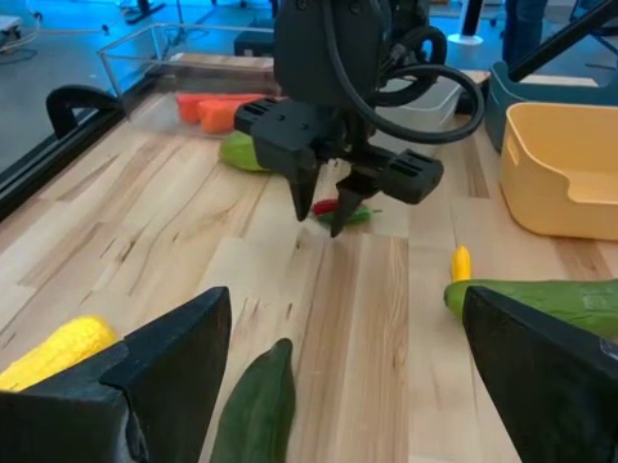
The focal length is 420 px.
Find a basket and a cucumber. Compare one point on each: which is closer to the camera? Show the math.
Basket: at (609, 167), depth ≈ 46.9 cm
Cucumber: at (258, 412), depth ≈ 24.1 cm
Compare the depths: 24.1 < 46.9
Answer: cucumber
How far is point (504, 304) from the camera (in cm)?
9.2
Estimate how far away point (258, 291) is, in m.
0.35
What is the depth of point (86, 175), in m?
0.48
